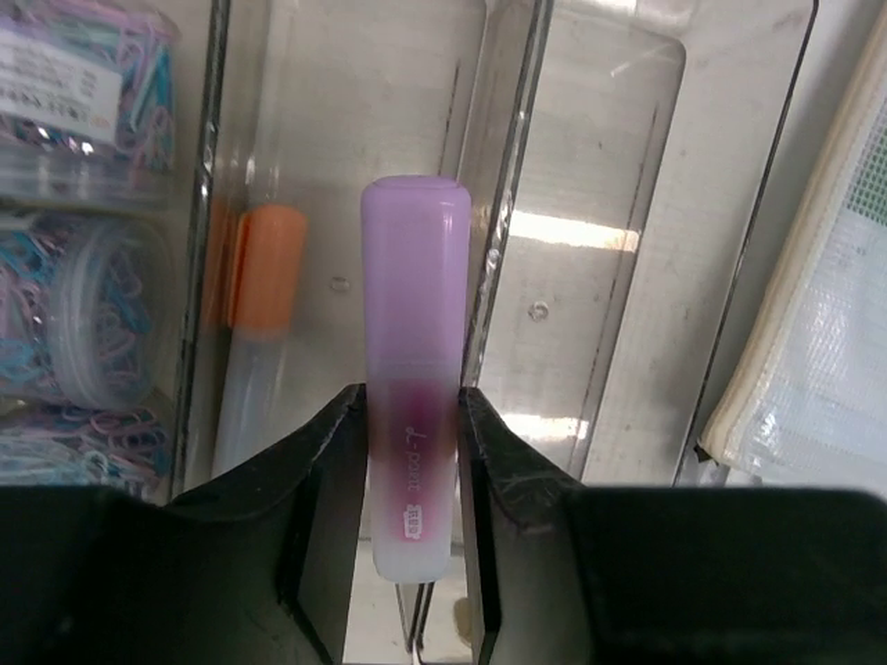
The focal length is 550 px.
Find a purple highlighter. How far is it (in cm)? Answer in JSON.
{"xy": [413, 348], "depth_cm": 12.2}
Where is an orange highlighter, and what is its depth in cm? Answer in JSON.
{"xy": [257, 297], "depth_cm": 18.3}
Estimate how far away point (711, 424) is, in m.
0.218
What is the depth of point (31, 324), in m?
0.145
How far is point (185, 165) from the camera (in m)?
0.177
